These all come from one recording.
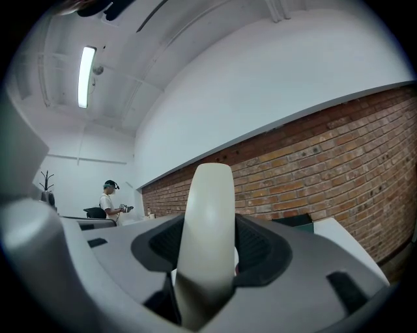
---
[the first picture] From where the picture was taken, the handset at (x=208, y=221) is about 8 centimetres away.
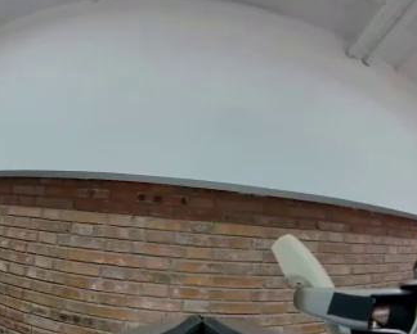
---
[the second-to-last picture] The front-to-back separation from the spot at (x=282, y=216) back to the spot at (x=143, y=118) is 170 centimetres.
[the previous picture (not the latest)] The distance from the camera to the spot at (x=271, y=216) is 58 centimetres.
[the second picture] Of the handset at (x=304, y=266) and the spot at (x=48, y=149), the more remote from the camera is the spot at (x=48, y=149).
